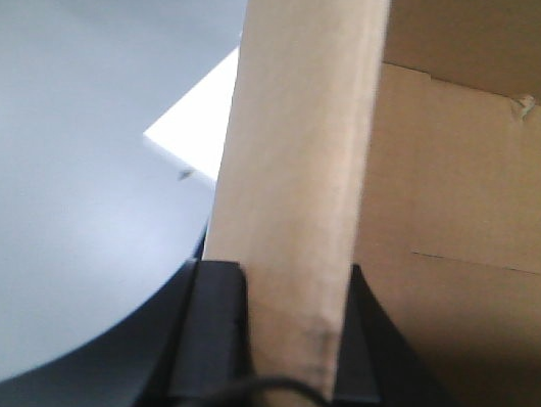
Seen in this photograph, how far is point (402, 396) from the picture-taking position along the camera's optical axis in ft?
0.238

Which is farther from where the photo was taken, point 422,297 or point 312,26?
point 422,297

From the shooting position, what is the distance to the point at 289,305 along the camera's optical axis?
89mm

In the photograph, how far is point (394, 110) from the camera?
36.2 cm

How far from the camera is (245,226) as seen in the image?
0.126m

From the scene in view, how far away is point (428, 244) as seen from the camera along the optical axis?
0.348 metres

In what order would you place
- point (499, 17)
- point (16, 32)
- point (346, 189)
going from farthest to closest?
1. point (16, 32)
2. point (499, 17)
3. point (346, 189)

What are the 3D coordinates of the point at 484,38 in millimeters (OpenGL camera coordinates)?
(133, 103, -315)

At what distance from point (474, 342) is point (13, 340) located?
41.12 inches

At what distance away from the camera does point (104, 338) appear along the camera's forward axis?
0.258ft

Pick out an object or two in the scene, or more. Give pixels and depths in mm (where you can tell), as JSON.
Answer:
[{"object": "box", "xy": [478, 214], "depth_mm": 359}, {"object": "white worktop", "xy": [198, 127]}]

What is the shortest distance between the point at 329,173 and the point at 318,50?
0.028 meters

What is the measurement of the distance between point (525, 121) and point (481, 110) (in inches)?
1.54

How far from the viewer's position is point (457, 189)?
1.180 ft

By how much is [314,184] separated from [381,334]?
0.094ft

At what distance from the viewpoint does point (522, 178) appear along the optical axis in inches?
14.82

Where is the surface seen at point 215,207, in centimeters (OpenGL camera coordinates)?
(-2.1, -0.1, -19.1)

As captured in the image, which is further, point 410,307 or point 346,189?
point 410,307
